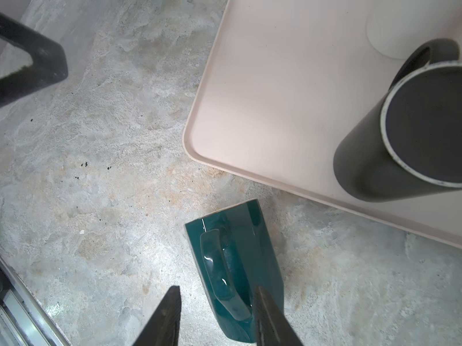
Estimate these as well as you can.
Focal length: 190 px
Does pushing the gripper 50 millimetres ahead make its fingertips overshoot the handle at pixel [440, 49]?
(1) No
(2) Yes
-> (1) No
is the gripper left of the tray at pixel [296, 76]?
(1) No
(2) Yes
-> (2) Yes
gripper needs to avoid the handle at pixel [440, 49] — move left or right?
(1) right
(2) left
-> (2) left
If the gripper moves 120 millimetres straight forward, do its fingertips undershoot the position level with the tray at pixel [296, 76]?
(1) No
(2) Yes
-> (2) Yes
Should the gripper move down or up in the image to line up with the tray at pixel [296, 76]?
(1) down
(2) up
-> (2) up
